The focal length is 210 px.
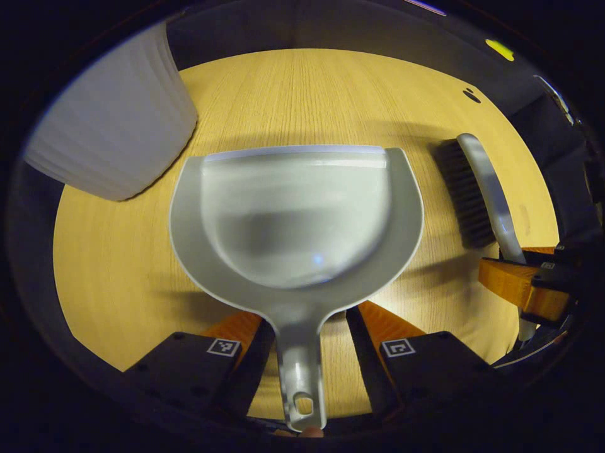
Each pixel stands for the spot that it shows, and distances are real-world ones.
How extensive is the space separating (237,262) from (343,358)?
0.127 meters

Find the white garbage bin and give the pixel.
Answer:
(109, 135)

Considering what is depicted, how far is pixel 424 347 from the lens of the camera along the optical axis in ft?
0.201

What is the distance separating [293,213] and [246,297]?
78mm

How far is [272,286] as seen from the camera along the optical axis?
0.142m

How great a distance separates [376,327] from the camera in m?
0.091

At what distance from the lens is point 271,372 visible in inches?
5.05

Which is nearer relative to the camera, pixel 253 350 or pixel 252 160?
pixel 253 350

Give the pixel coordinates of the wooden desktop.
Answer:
(116, 264)

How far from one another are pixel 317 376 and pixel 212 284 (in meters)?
0.091

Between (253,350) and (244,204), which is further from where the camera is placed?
(244,204)

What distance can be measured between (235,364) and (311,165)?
0.156 meters

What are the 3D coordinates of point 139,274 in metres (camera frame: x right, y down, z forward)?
(-0.163, 0.052, 0.146)

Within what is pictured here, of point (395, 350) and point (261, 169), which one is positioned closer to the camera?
point (395, 350)

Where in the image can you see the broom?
(478,189)

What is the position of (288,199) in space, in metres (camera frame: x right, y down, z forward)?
(-0.011, -0.024, 0.155)

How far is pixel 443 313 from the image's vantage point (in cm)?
13.7

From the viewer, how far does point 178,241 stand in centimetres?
12.0

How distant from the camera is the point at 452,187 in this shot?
157 mm

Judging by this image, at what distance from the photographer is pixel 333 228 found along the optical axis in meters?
0.153
